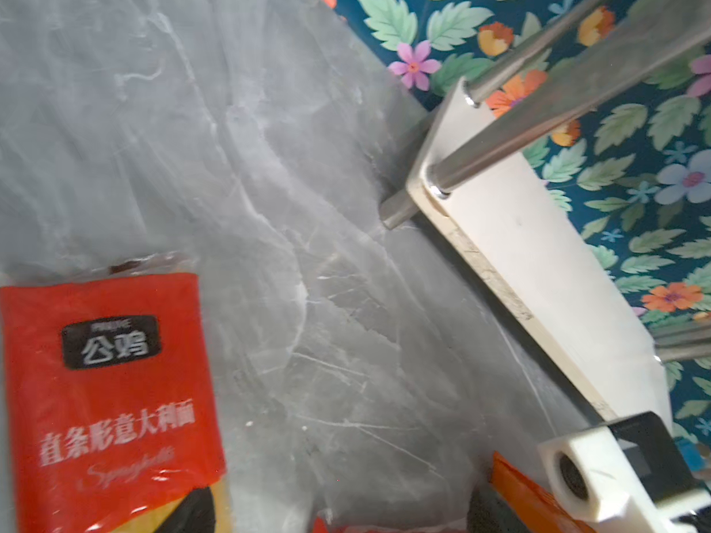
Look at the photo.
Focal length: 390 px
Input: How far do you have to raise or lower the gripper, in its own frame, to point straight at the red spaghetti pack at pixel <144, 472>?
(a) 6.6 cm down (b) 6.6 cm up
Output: a
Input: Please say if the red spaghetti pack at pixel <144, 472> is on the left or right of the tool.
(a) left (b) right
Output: a
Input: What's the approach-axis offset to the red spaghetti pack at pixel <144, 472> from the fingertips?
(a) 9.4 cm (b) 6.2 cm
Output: b
